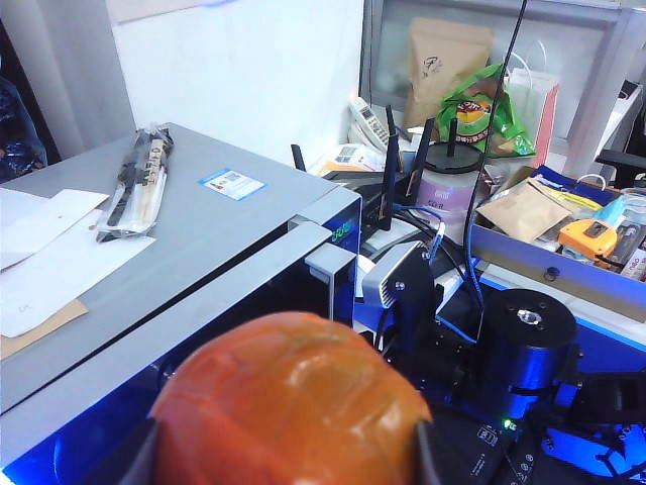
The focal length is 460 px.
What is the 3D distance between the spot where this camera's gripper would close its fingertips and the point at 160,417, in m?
0.027

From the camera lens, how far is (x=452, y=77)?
1022 mm

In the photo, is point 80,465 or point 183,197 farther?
point 183,197

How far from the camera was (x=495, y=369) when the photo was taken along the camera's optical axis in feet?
1.073

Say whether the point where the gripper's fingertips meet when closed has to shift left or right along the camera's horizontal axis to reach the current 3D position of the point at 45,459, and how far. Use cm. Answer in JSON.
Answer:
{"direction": "left", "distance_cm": 16.2}

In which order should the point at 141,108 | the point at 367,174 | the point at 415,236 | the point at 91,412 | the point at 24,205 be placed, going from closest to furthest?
the point at 91,412 → the point at 24,205 → the point at 141,108 → the point at 415,236 → the point at 367,174

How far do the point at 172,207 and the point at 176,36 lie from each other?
1.172 feet

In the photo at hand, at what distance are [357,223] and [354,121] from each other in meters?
0.673

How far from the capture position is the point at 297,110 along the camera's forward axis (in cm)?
98.0

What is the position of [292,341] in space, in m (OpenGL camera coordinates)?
(-0.009, -0.023, -0.108)

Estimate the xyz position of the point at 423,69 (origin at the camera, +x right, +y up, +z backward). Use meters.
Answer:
(0.214, 0.408, -1.075)

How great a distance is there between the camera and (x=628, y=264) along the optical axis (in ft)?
2.421

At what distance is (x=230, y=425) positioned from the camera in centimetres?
8.8

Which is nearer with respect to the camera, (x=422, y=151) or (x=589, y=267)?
(x=589, y=267)

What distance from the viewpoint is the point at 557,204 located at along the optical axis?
2.714 feet

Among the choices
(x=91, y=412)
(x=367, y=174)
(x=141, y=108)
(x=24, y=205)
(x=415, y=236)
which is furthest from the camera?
(x=367, y=174)

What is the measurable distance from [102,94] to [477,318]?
71.1cm

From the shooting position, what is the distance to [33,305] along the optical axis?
0.345m

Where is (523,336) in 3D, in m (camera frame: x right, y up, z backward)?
(0.130, -0.063, -0.311)

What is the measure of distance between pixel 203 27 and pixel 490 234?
574 mm

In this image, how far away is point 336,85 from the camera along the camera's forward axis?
1063 mm

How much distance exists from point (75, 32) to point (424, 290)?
63.1 centimetres

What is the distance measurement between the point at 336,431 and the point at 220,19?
0.780 meters

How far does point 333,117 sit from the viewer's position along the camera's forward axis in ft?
3.611

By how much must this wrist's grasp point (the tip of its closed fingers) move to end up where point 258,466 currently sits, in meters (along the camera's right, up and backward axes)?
(-0.004, -0.003, 0.011)

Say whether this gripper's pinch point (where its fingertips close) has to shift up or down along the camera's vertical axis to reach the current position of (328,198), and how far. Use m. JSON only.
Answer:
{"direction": "up", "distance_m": 0.086}

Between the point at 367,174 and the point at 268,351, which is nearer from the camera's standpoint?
the point at 268,351
